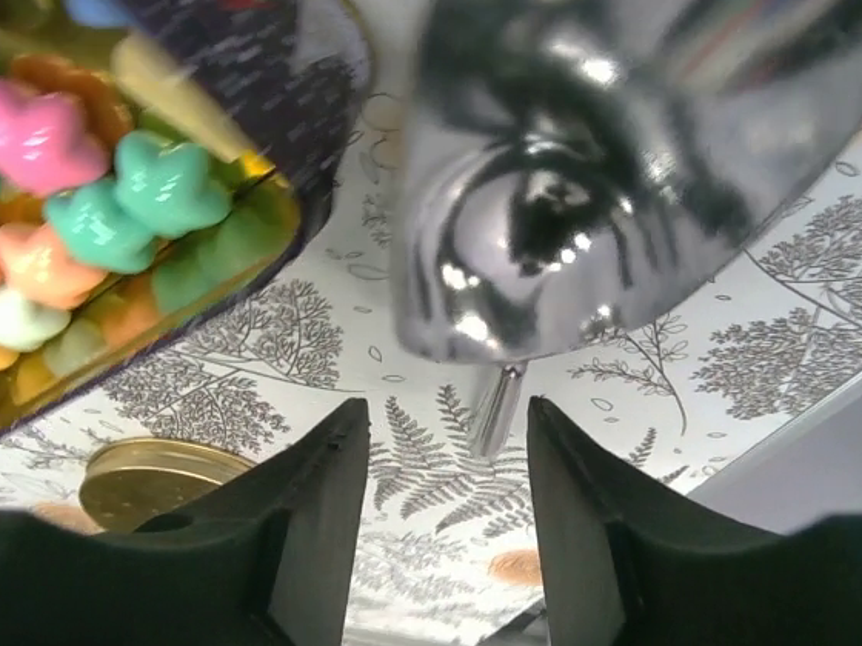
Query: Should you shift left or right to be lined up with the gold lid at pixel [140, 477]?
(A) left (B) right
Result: A
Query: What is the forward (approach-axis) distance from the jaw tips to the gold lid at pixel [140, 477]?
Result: 0.021 m
